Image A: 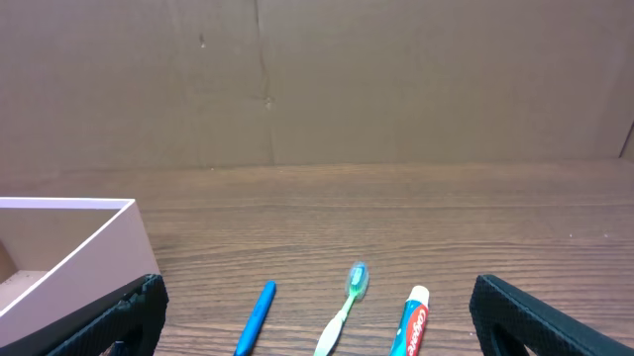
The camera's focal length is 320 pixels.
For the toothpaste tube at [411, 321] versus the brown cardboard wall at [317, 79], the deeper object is the brown cardboard wall.
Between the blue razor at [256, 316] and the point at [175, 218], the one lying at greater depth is the point at [175, 218].
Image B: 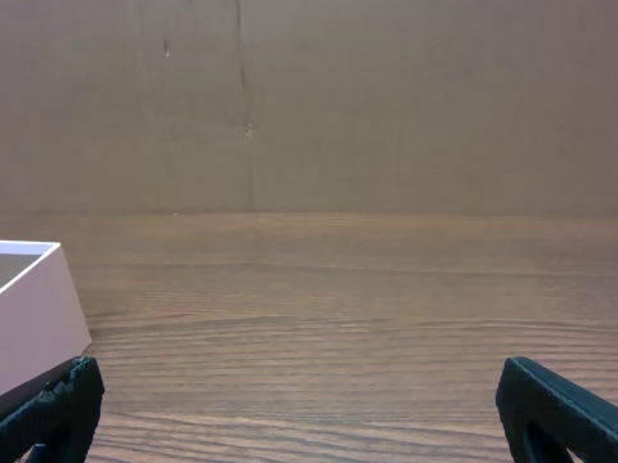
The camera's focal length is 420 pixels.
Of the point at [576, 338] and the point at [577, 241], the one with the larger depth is the point at [577, 241].
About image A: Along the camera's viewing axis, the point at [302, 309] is 32.1 centimetres out.
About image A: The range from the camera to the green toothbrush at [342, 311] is 30.6 centimetres.
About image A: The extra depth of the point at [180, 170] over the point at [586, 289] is 31.8 centimetres.
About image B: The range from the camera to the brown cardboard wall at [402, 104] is 56.5 centimetres.
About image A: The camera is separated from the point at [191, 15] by 52.8 centimetres.
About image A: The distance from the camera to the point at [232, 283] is 35.6 centimetres.
